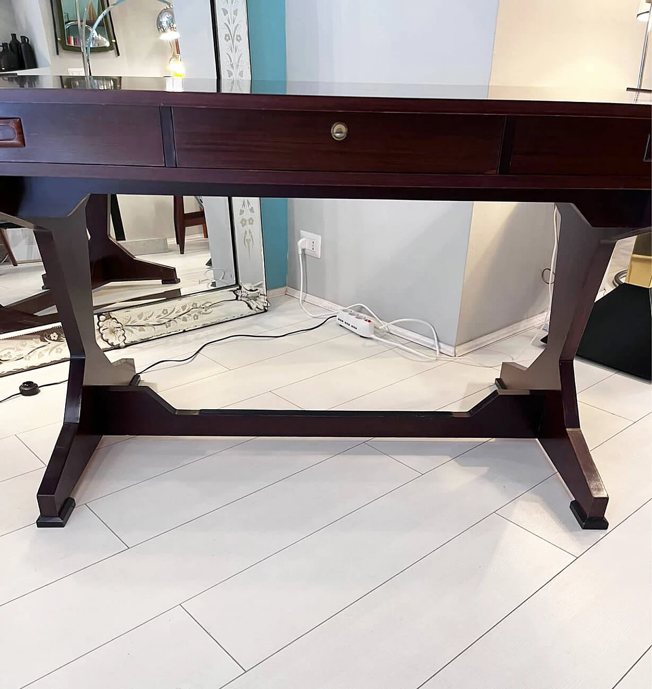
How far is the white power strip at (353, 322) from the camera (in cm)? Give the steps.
Endpoints: (336, 314), (374, 331)
Real span ≈ 14.5 cm
Apparent span = sqrt((374 - 336)^2 + (331 - 314)^2) = 42 px
Focal length ≈ 570 px
Depth = focal length * real span / apparent span = 570 * 14.5 / 42 = 196.8 cm
